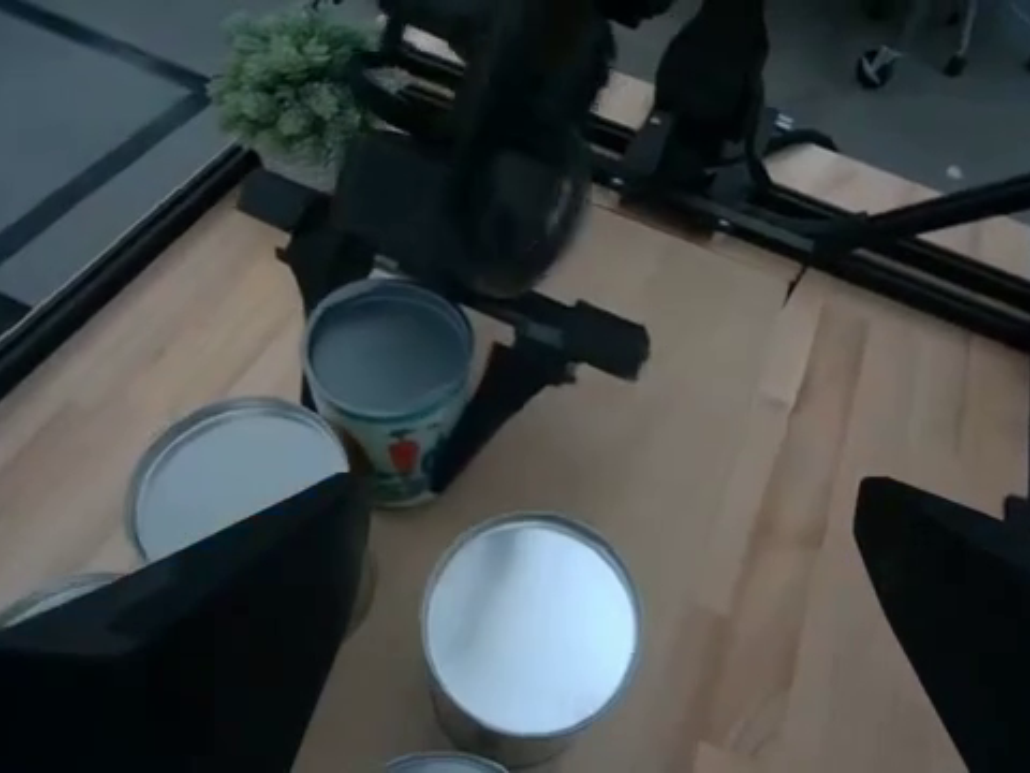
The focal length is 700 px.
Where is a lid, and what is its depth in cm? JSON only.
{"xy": [249, 449], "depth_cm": 23.3}
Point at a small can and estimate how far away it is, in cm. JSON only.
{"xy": [389, 333], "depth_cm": 28.0}
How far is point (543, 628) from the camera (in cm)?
21.4
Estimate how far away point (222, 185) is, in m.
0.608
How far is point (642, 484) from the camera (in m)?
0.349
